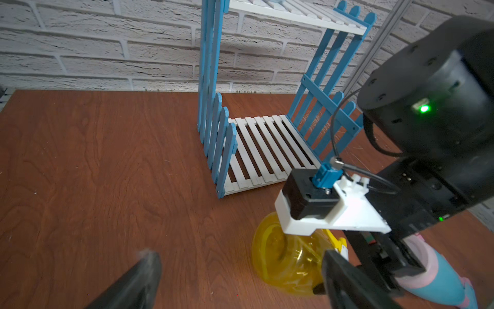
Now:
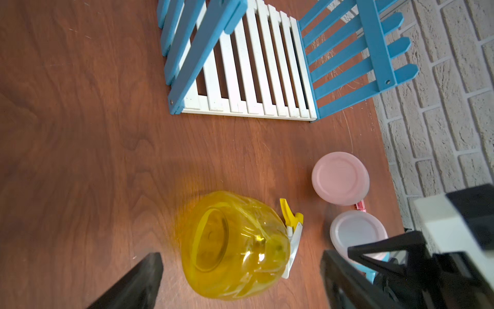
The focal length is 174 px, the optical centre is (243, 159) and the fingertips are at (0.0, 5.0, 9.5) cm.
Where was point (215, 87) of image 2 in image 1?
[240, 175]
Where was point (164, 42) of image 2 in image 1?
[209, 163]
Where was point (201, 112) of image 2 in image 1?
[235, 192]
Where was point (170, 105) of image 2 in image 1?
[217, 194]
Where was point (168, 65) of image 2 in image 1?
[213, 173]
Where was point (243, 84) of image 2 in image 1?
[258, 166]
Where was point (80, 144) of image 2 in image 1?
[178, 227]
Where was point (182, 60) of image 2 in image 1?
[219, 167]
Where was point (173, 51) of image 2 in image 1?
[214, 164]
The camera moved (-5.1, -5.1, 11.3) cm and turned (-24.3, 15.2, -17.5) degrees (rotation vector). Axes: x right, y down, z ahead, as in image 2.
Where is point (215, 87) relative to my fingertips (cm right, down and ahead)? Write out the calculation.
Same point in image 1: (240, 175)
Lens distortion: small
Corrected for the turn = (240, 175) rotated by (24.3, -15.2, 17.5) degrees = (198, 89)
Parallax in x = 198 − 215 = -17 px
Pixels from centre = 198 − 243 = -45 px
Depth = (focal length × move right − pixels from centre × move ahead) / parallax = (174 × (-5.1) − (-45) × 11.3) / (-17) = (-887.4 − (-508.5)) / (-17) = -378.9 / (-17) = 22.3 cm
Right of the camera ≈ -3.5 cm
Down from the camera ≈ -8.6 cm
From the fingertips = (right, down, depth) − fingertips = (-3.5, -8.6, 22.3) − (0.0, 5.0, 9.5) = (-3.5, -13.6, 12.8) cm
Would closing now pinch that exact spot? no
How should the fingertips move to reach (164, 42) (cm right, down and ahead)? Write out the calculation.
Same point in image 1: (209, 163)
Lens distortion: small, but non-square pixels can throw off triangulation
Estimated depth ≈ 20.6 cm
Right of the camera ≈ -9.4 cm
Down from the camera ≈ -13.0 cm
From the fingertips = (right, down, depth) − fingertips = (-9.4, -13.0, 20.6) − (0.0, 5.0, 9.5) = (-9.4, -18.0, 11.1) cm
Would closing now pinch that exact spot? no
